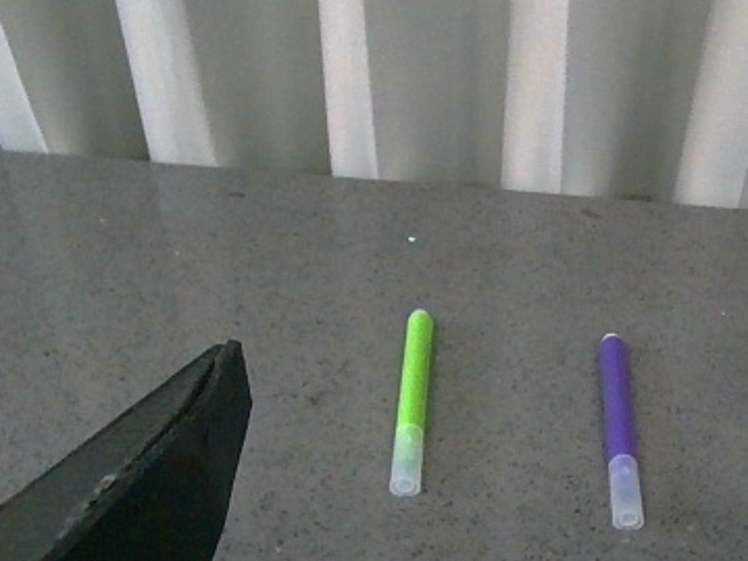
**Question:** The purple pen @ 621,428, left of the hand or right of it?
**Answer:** right

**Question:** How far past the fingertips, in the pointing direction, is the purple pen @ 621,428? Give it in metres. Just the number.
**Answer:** 0.259

